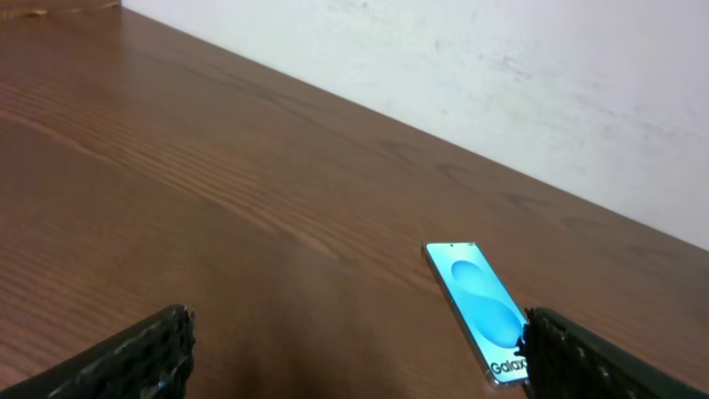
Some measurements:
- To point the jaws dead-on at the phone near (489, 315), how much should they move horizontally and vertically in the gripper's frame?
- 4.7 inches to the right and 6.4 inches down
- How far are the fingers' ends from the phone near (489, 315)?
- Around 10.5 inches
